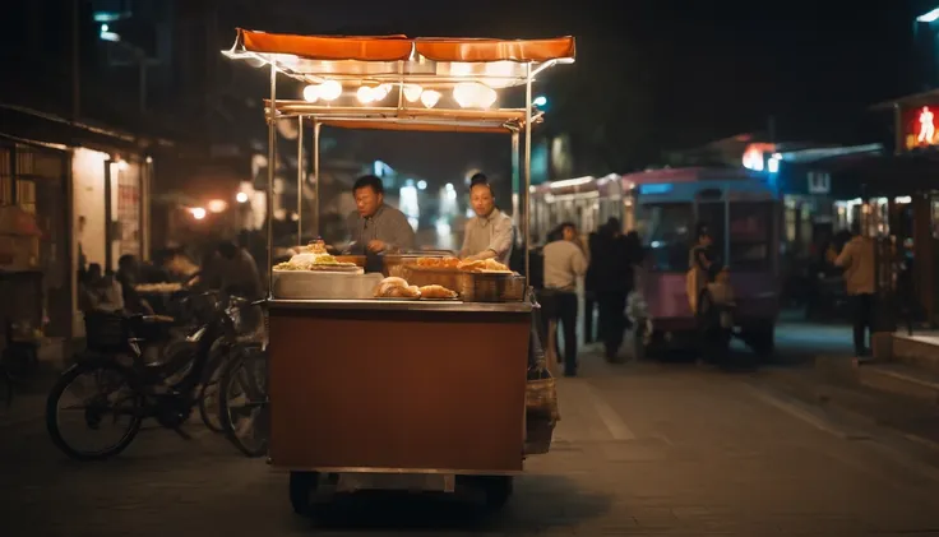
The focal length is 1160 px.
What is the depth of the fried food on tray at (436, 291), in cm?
730.9
